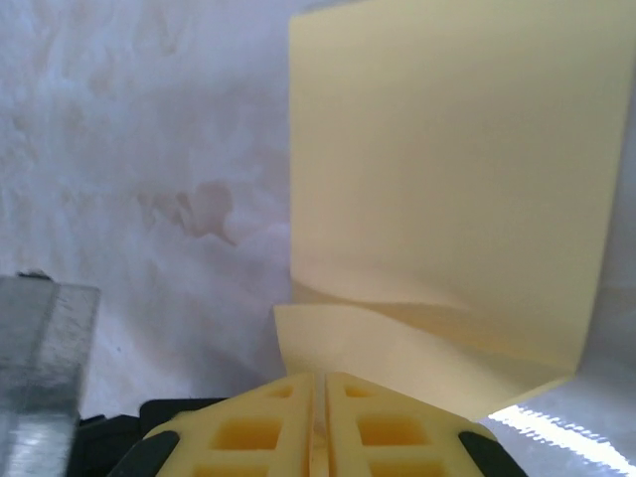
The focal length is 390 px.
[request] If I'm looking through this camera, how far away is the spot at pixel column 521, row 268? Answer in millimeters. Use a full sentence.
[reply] The spot at pixel column 521, row 268 lies at roughly 106 mm from the camera.
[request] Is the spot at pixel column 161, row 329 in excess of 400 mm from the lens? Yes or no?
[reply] No
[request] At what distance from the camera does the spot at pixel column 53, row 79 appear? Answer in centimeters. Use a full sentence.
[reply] In camera coordinates, the spot at pixel column 53, row 79 has a depth of 25.0 cm.
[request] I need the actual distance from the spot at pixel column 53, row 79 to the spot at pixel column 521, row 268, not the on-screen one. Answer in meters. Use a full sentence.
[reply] Going straight from the spot at pixel column 53, row 79 to the spot at pixel column 521, row 268 covers 0.292 m.
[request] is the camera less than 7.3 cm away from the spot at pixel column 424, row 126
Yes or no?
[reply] No
